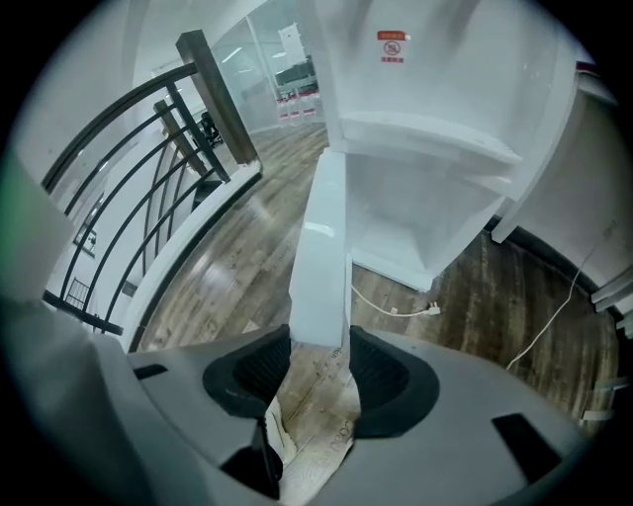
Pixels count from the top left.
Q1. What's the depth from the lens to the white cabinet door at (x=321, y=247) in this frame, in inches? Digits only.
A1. 5.0

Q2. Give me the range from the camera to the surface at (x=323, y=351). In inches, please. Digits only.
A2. 16.1

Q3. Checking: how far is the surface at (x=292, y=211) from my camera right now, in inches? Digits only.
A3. 31.1

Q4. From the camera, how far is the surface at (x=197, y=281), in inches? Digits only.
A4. 26.5

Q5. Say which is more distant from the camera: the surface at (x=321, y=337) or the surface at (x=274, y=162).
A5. surface at (x=274, y=162)

